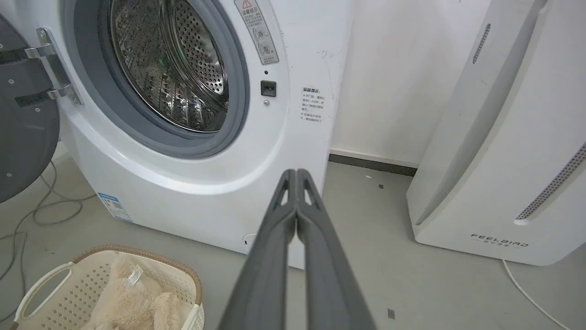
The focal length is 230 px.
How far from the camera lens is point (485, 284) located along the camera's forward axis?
592mm

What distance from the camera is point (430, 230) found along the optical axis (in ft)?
2.056

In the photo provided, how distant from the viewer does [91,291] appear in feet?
1.537

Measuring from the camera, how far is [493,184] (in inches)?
19.01

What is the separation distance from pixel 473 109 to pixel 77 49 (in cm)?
77.0

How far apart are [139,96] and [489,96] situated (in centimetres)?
74.2

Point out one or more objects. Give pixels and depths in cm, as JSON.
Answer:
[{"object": "plush toy", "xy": [133, 299], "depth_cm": 40.8}, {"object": "basket", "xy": [138, 251], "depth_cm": 46.3}]

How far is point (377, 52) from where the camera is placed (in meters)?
0.710

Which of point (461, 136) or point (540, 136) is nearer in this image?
point (540, 136)

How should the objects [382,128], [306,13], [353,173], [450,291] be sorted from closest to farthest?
[306,13] < [450,291] < [382,128] < [353,173]

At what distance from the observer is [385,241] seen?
2.268 ft

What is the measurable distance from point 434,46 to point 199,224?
844 mm

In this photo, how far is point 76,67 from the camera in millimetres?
390

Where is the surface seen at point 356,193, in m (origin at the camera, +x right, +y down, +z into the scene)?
(0.244, 0.117, 0.851)

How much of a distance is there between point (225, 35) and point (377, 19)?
1.843ft

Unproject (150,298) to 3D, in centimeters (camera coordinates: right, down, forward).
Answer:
(-27.6, 26.5, 42.6)

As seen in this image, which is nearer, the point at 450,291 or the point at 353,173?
the point at 450,291

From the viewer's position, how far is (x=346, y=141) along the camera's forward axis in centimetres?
92.0
